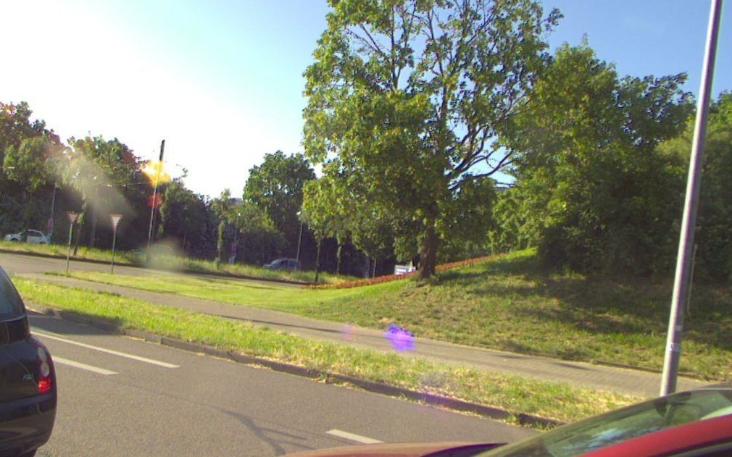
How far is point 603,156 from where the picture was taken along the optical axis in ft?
70.2

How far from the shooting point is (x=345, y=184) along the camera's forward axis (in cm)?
2072

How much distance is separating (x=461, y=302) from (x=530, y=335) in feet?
12.2

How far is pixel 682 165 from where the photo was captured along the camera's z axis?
21.6 metres

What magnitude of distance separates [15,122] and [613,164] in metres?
65.1

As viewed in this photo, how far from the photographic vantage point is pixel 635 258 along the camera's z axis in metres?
21.3

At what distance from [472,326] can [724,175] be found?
30.2 ft

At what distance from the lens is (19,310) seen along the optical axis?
13.4 feet

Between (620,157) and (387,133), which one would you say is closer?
(387,133)

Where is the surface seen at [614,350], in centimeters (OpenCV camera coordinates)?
(544, 264, 1697)

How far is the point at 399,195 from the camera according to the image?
22358 mm

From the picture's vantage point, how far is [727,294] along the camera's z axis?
779 inches

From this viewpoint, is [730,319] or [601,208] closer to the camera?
[730,319]

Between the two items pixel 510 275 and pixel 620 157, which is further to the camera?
pixel 510 275

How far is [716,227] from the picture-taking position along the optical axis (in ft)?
67.6

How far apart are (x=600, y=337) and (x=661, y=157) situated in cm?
939

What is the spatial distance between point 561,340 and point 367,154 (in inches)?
272

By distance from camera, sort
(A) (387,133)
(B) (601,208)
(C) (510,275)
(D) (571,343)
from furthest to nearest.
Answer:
(C) (510,275), (B) (601,208), (A) (387,133), (D) (571,343)

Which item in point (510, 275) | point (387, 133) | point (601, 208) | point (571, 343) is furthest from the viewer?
point (510, 275)

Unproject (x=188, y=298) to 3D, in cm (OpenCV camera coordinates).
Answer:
(-666, 250, 2600)

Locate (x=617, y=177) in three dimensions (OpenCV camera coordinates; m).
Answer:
(6.85, -1.31, 21.46)

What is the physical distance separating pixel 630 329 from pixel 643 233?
12.2 ft

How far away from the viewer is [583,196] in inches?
952
